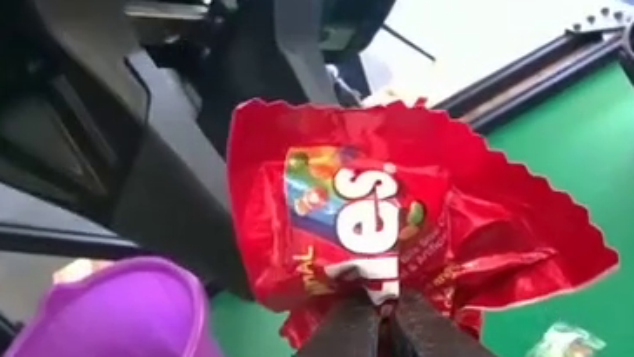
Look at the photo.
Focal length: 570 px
Query: Let me know whether the spot at pixel <563, 183> is farther from the camera than 0.8 m.
[A] Yes
[B] No
Result: [B]
Query: Estimate how far from the lens the spot at pixel <232, 326> is.
[A] 0.533 m
[B] 0.193 m
[C] 0.321 m
Result: [A]
Query: Along the viewing direction, how far away is the spot at pixel <566, 143>?
[A] 0.898 m
[B] 1.456 m
[C] 0.554 m
[D] 2.361 m
Result: [C]
